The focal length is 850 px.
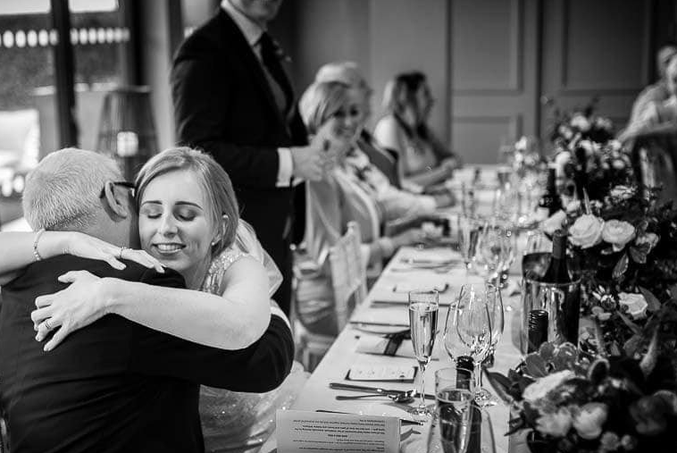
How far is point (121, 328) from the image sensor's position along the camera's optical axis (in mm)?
1376

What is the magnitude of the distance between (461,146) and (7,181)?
5543 millimetres

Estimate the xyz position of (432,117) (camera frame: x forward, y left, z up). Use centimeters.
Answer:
(659, -73, 84)

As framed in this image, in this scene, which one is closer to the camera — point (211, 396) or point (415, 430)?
point (415, 430)

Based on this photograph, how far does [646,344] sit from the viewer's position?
1186mm

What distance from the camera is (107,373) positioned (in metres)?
1.38

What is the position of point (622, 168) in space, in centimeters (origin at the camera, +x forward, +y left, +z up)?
(325, -107, 22)

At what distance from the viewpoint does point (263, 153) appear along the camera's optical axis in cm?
290

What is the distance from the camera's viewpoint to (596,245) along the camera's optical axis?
193cm

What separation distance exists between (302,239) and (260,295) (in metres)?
1.87

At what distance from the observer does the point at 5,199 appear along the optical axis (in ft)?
12.7

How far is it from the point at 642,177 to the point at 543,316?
123 inches

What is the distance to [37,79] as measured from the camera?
4.15 meters

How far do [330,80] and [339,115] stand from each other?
18cm

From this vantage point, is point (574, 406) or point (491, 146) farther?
point (491, 146)

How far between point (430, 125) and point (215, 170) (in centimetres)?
498

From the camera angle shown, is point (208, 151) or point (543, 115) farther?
point (543, 115)

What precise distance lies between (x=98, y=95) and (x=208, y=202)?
3.19 meters

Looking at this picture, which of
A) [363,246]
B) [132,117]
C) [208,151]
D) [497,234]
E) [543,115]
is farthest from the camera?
[543,115]

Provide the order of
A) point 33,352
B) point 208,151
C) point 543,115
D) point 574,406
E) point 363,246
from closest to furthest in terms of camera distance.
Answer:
point 574,406
point 33,352
point 208,151
point 363,246
point 543,115

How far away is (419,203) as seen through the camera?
13.9ft

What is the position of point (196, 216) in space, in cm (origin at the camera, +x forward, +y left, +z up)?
(171, 29, 2)

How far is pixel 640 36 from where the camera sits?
8.19m
